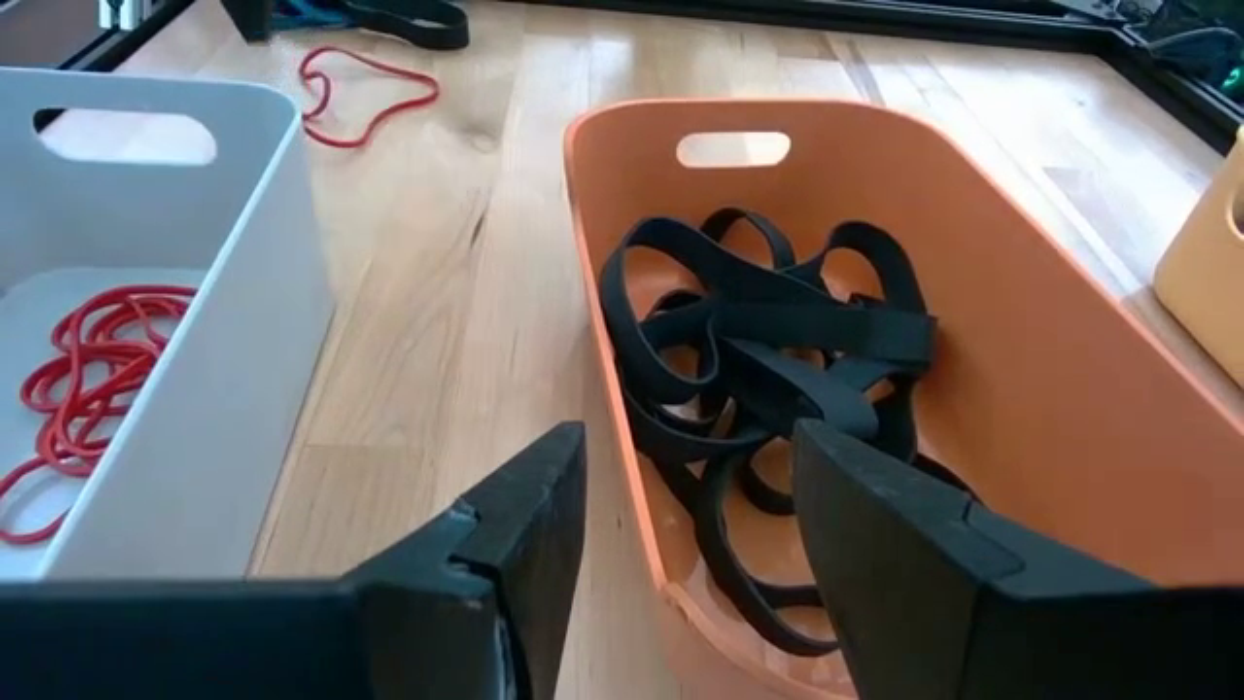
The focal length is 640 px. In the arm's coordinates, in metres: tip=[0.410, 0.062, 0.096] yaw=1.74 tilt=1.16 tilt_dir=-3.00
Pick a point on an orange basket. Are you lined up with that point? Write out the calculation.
Orange basket: pixel (1070, 419)
Spot straight below the gripper: (629, 661)
Error right in the picture ≈ 0.132 m
Error up in the picture ≈ 0.059 m
Picture right, in the arm's axes = (cos(yaw), sin(yaw)) = (cos(1.74), sin(1.74)) = (-0.168, 0.986)
Picture up, in the arm's axes = (-sin(yaw), cos(yaw)) = (-0.986, -0.168)
Move = error right * picture right + error up * picture up = 0.132 * (-0.168, 0.986) + 0.059 * (-0.986, -0.168) = (-0.080, 0.120) m
Goal = tip + move = (0.410, 0.062) + (-0.080, 0.120) = (0.330, 0.182) m
Length of the move = sqrt((-0.080)^2 + 0.120^2) = 0.144 m
Lined up (within 0.02 m)? 0.144 >= 0.02, so no
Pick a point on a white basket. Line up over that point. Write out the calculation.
White basket: pixel (109, 224)
Spot straight below the gripper: (629, 661)
Error right in the picture ≈ -0.203 m
Error up in the picture ≈ 0.139 m
Picture right, in the arm's axes = (cos(yaw), sin(yaw)) = (cos(1.74), sin(1.74)) = (-0.168, 0.986)
Picture up, in the arm's axes = (-sin(yaw), cos(yaw)) = (-0.986, -0.168)
Move = error right * picture right + error up * picture up = -0.203 * (-0.168, 0.986) + 0.139 * (-0.986, -0.168) = (-0.103, -0.224) m
Goal = tip + move = (0.410, 0.062) + (-0.103, -0.224) = (0.307, -0.162) m
Length of the move = sqrt((-0.103)^2 + (-0.224)^2) = 0.247 m
Lined up to begin with (within 0.02 m)? 0.247 >= 0.02, so no
